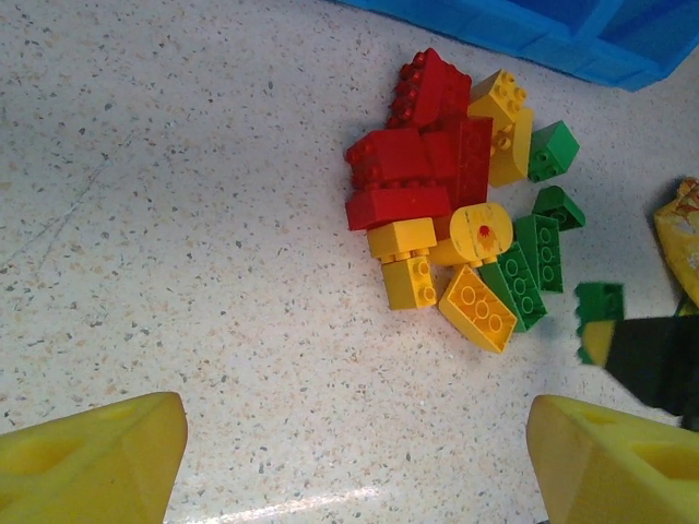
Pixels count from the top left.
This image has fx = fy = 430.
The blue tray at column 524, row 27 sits 321 mm from the camera.
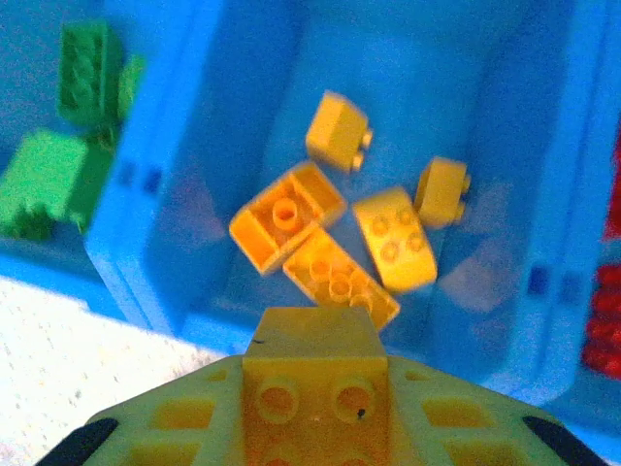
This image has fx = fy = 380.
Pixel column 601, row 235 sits 127 mm from the camera.
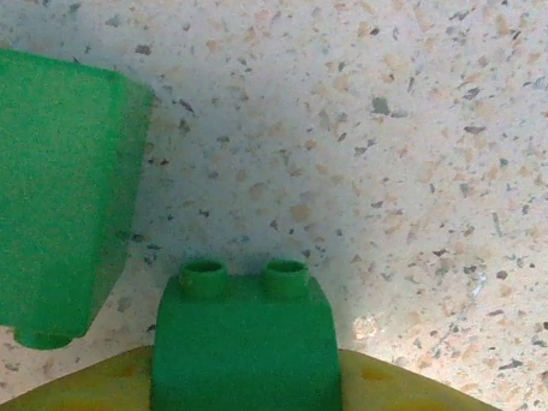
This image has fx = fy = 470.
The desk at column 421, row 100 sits 98 mm from the camera.
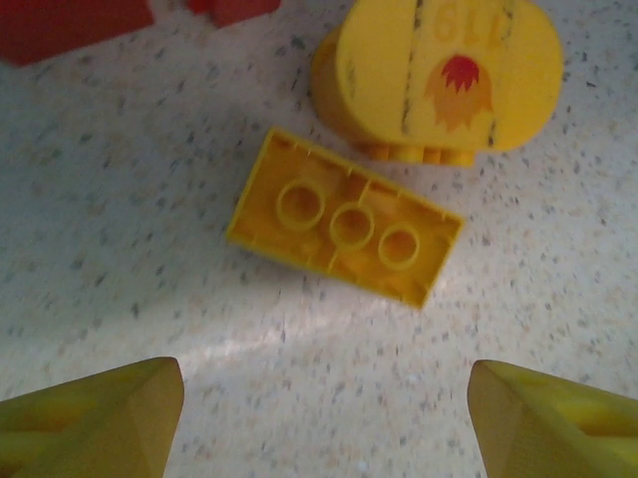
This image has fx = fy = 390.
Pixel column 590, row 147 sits 147 mm from the camera.
